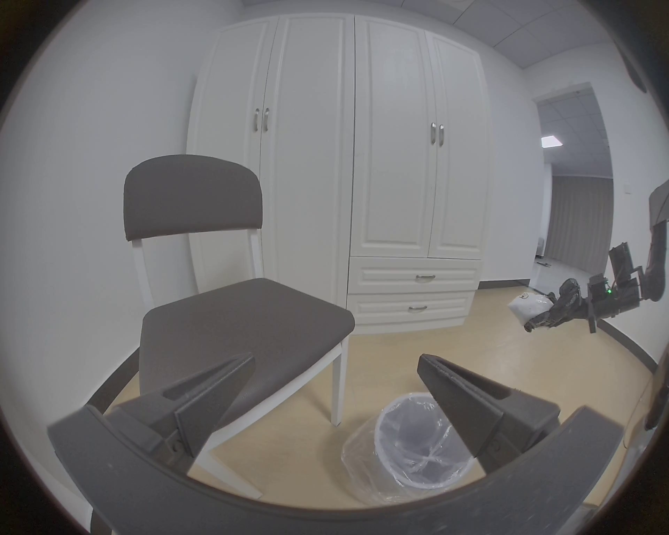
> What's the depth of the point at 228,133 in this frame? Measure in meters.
0.612
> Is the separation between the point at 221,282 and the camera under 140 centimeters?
yes
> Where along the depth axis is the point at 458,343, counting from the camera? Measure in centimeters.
85.4
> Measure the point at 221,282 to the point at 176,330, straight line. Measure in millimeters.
622
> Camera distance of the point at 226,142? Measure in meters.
0.624
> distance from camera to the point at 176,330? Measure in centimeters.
25.9
